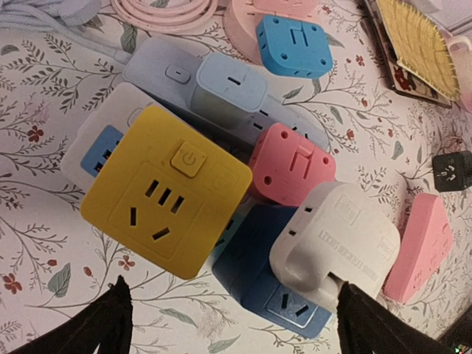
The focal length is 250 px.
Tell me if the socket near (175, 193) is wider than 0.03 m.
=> yes
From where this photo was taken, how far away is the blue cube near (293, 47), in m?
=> 0.184 m
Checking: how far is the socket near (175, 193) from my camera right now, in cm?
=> 10.4 cm
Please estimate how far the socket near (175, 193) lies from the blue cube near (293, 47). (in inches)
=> 6.1 in
